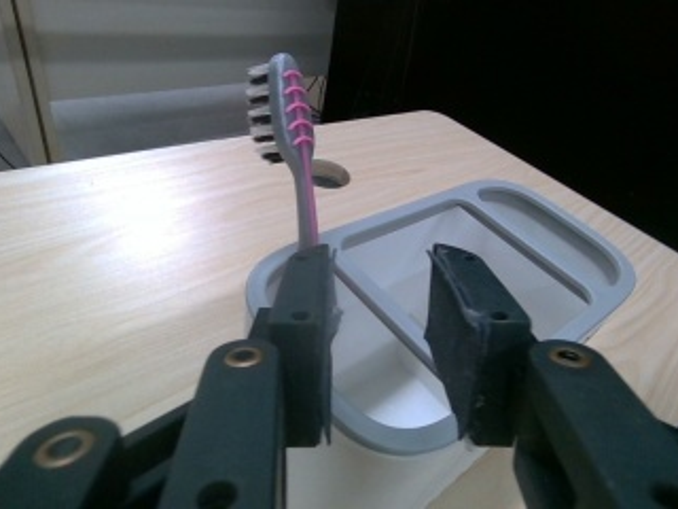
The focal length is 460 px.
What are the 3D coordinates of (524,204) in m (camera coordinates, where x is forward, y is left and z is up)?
(0.211, -0.085, 0.023)

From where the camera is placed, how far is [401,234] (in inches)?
7.38

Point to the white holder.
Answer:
(543, 234)

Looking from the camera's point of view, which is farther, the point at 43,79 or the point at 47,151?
the point at 47,151

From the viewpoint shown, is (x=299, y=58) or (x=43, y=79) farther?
(x=299, y=58)

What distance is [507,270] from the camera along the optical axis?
197mm

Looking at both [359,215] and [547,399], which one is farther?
[359,215]

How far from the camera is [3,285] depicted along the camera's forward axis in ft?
0.826

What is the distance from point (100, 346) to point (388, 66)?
1301 mm

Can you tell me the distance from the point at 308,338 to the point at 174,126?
1.832 meters

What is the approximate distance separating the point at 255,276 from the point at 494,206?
0.432 feet

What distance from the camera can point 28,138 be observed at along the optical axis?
1.264 m

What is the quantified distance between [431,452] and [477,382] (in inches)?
1.48

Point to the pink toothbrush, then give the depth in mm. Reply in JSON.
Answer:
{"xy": [297, 136], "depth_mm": 132}

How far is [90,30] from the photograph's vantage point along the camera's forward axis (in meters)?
1.196

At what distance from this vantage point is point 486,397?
7.8 centimetres

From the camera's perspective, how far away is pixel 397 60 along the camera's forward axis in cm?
133.4

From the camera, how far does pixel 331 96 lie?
4.898 feet

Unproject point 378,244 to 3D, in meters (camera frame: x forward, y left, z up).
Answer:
(0.180, -0.015, 0.004)
